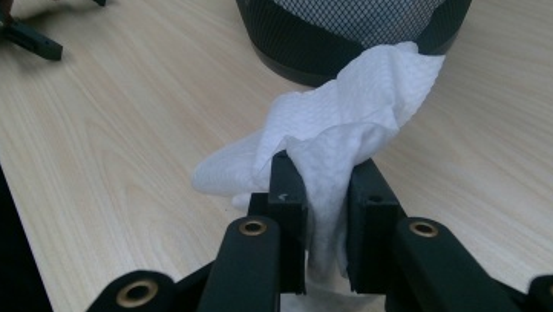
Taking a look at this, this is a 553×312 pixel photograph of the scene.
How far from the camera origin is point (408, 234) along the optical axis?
6.7 centimetres

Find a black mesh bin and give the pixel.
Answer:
(353, 13)

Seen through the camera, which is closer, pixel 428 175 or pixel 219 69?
pixel 428 175

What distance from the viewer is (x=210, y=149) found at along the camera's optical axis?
0.783ft

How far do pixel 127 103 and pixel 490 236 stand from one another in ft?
0.90

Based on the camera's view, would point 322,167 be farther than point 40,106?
No

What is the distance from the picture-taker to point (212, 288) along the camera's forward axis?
5.4 cm

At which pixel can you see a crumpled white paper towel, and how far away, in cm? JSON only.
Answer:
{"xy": [345, 129], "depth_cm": 9.2}

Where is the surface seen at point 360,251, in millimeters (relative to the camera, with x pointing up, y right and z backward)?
(-22, 19, -76)

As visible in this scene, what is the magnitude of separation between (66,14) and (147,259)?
33.2 cm

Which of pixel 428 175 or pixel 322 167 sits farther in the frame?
pixel 428 175

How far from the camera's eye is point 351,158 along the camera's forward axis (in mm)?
88

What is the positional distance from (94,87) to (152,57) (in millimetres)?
58

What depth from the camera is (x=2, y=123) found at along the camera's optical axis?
289mm

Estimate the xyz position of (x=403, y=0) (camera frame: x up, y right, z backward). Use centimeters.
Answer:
(9.3, 7.6, -19.4)

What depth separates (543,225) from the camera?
17.6 centimetres

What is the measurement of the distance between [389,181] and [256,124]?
0.10 m

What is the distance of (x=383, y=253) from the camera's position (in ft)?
0.25

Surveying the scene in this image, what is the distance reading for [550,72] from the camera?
0.23 m
